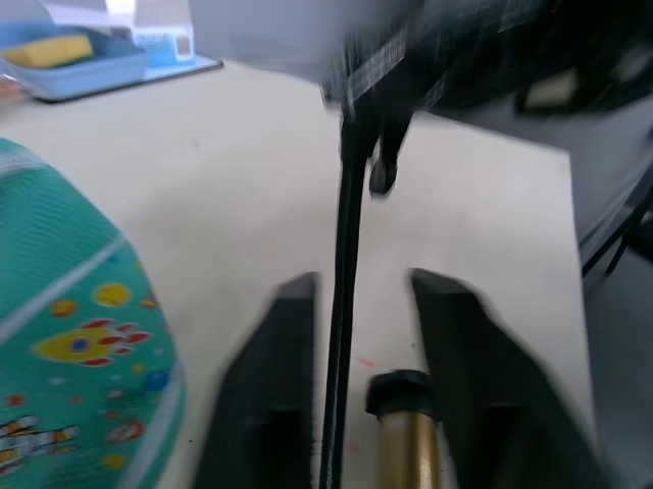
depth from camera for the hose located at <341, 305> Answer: From where the picture was taken, the hose located at <341, 305> is about 11 centimetres away.
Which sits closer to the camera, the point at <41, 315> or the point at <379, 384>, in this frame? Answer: Of the two, the point at <41, 315> and the point at <379, 384>, the one nearest the camera is the point at <41, 315>.
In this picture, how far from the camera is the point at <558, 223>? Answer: The estimated depth of the point at <558, 223> from the camera is 40 centimetres.
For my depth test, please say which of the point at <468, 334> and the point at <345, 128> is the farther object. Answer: Between the point at <468, 334> and the point at <345, 128>, the object deeper in the scene is the point at <345, 128>.
